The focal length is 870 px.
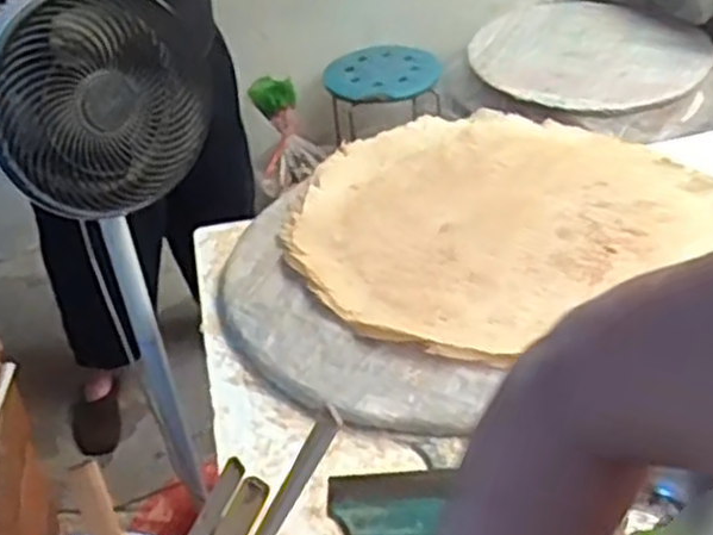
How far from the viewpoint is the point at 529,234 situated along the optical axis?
1.221 m

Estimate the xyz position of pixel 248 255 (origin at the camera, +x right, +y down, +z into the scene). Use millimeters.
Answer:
(-155, -17, 1243)

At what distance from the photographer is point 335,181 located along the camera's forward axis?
4.511 feet

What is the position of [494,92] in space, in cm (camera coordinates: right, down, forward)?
(34.9, -44.3, 218.6)

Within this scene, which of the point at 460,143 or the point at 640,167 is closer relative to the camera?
the point at 640,167

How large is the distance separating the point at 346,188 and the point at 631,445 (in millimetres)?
1018

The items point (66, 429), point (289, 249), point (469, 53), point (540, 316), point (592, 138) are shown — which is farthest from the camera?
point (469, 53)

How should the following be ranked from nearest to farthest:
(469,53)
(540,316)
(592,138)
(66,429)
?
1. (540,316)
2. (592,138)
3. (66,429)
4. (469,53)

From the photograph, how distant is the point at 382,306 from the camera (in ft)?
3.648

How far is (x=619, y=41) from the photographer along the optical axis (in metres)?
2.208

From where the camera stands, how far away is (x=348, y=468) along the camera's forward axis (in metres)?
0.973

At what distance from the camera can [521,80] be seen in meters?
2.136

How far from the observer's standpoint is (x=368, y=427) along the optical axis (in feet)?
3.248

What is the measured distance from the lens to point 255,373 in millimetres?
1078

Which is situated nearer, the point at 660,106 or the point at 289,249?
the point at 289,249

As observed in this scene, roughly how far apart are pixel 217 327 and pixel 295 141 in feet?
4.086

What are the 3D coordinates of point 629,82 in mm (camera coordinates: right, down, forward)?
(637, -432, 2025)

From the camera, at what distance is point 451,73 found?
88.66 inches

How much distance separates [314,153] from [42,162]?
138.4cm

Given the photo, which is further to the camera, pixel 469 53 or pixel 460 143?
pixel 469 53

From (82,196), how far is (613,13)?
1743 mm

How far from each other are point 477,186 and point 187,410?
2.807 feet

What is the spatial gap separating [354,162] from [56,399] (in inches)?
38.11
